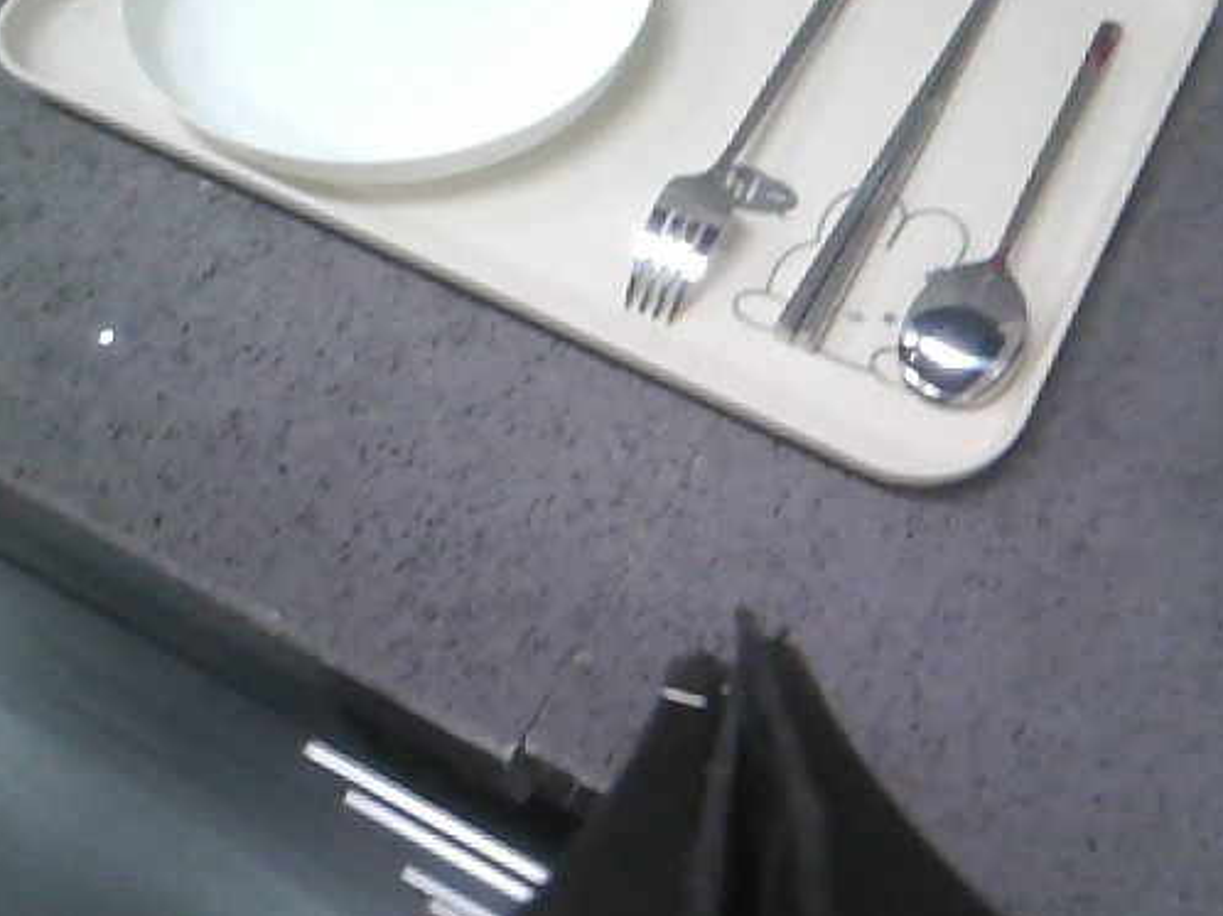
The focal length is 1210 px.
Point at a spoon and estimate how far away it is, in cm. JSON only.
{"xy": [963, 327], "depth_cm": 36.5}
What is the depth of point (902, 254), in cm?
39.2
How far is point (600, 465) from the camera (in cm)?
34.8
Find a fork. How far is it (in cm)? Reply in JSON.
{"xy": [686, 224], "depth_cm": 38.1}
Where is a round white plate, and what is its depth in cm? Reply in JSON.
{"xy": [359, 15], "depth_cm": 43.6}
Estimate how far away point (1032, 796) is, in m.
0.301
